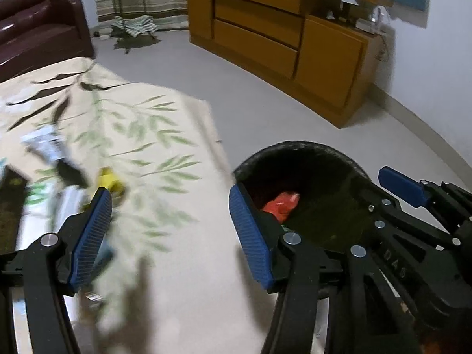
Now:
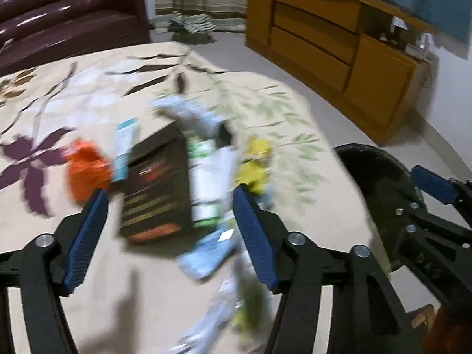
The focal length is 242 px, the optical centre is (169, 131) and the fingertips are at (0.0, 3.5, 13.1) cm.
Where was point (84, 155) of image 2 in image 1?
out of view
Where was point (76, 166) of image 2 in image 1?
out of view
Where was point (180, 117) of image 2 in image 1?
[40, 153]
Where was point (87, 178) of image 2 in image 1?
out of view
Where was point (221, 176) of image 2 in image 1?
[57, 222]
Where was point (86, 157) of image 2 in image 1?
out of view
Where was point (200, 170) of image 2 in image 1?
[29, 219]
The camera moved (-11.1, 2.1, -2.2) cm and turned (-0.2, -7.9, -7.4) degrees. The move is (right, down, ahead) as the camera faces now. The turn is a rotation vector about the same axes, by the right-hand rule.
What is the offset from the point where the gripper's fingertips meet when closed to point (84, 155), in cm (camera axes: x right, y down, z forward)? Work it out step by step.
Match in image 1: out of view, so can't triangulate
Depth ≈ 19.0 cm
Right of the camera ≈ -7.1 cm
Down from the camera ≈ 2.0 cm
From the fingertips = (right, down, depth) - fingertips = (-7.1, 2.0, 19.0) - (0.0, 3.5, 13.1) = (-7.1, -1.5, 5.9) cm
Would the fingertips close on that exact spot? no
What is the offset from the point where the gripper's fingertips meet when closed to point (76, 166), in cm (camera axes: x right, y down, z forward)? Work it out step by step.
Match in image 1: out of view, so can't triangulate
Depth ≈ 17.8 cm
Right of the camera ≈ -7.3 cm
Down from the camera ≈ 2.7 cm
From the fingertips = (right, down, depth) - fingertips = (-7.3, 2.7, 17.8) - (0.0, 3.5, 13.1) = (-7.3, -0.8, 4.7) cm
Would the fingertips close on that exact spot? no
